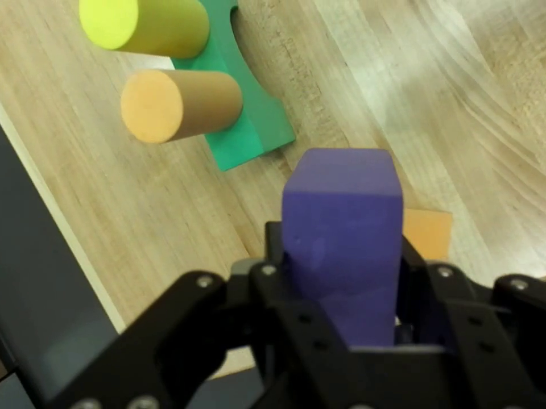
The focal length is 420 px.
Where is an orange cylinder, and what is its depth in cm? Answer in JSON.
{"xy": [183, 105], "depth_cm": 20.7}
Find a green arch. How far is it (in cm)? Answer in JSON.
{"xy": [257, 128], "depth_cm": 28.2}
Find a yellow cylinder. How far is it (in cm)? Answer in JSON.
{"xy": [148, 25], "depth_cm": 21.5}
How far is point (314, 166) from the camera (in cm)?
16.1
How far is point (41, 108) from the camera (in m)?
0.447
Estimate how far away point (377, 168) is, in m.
0.155
